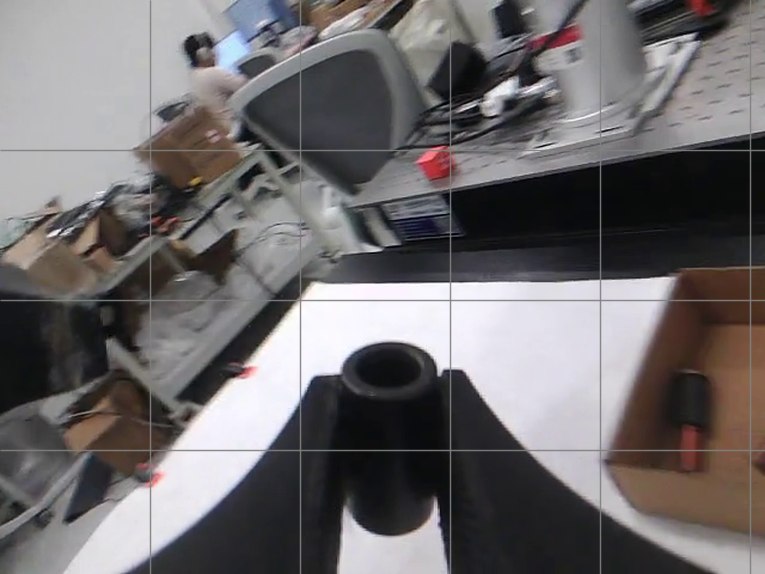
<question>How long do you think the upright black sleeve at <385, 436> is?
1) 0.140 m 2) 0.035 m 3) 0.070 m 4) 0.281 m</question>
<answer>2) 0.035 m</answer>
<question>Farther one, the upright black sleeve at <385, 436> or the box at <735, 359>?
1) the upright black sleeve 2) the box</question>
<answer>2) the box</answer>
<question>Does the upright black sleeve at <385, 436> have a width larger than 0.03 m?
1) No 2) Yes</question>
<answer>1) No</answer>
